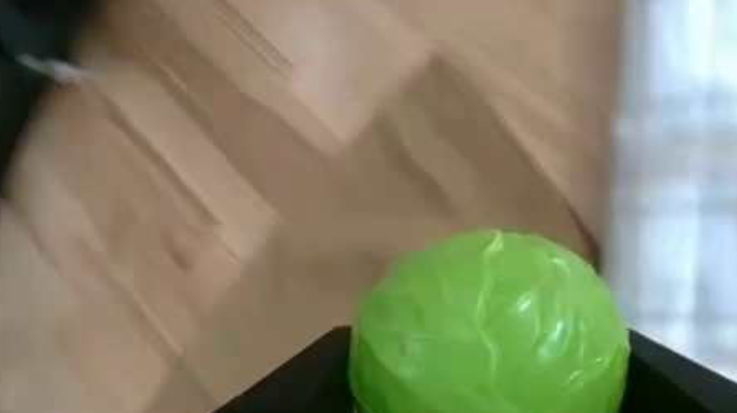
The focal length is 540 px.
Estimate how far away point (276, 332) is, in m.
0.298
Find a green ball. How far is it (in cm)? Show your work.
Pixel: (493, 341)
Edge pixels: (350, 352), (622, 391)
Size in the image = √((622 - 350)² + (391 - 352)²) = 275 px
True size ≈ 4.6 cm
Depth = focal length × true size / size in the image = 540 × 4.6 / 275 = 9.0 cm
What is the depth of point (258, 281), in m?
0.301
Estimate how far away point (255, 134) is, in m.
0.298
